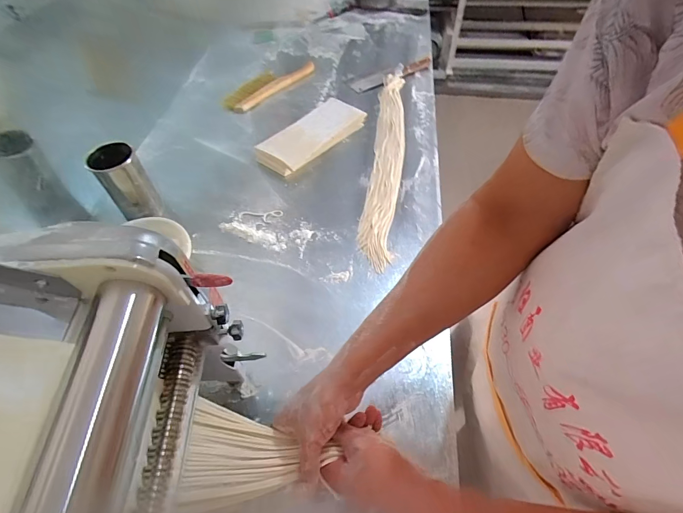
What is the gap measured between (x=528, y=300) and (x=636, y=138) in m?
0.175

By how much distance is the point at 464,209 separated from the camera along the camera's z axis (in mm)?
377

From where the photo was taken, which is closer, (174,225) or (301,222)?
(174,225)

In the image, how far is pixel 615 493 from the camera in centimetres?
28.9

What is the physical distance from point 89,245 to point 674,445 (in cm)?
43.6

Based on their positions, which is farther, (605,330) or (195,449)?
(195,449)

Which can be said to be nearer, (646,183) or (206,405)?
(646,183)

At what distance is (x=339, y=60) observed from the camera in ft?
4.234

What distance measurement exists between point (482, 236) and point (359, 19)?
4.961 ft

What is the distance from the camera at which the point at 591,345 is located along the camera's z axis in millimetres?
243

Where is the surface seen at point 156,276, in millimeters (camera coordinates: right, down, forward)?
(-164, 17, 323)

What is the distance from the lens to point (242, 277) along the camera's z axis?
2.409ft

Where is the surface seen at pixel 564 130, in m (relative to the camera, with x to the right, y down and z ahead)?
(0.163, -0.092, 0.268)

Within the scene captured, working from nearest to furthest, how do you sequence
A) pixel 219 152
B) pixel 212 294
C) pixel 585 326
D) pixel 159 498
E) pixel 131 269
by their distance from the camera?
pixel 585 326, pixel 131 269, pixel 159 498, pixel 212 294, pixel 219 152

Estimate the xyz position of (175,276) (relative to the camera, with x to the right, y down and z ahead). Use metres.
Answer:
(-0.155, 0.019, 0.341)

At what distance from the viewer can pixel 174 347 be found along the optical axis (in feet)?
1.419

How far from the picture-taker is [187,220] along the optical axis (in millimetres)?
833

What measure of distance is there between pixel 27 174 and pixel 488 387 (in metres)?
0.900

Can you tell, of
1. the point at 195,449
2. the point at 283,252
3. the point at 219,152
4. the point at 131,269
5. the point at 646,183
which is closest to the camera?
the point at 646,183

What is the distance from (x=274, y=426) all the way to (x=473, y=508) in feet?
0.782

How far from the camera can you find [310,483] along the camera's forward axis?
0.415 metres

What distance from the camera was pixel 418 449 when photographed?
0.537 meters

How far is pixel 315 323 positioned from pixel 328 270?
0.397 feet
